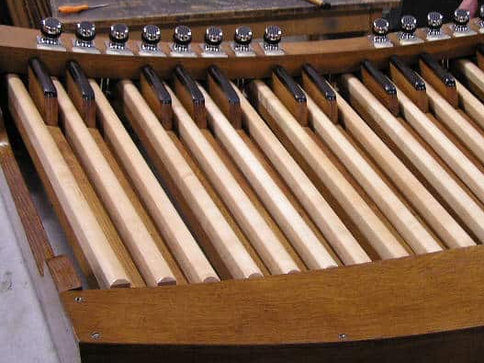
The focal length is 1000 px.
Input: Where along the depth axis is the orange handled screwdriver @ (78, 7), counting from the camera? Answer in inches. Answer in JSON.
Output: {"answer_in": 110.6}
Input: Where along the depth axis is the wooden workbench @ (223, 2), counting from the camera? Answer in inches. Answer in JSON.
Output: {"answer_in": 116.8}
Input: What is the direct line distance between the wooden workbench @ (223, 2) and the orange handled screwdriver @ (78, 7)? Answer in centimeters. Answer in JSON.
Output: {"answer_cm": 42.7}
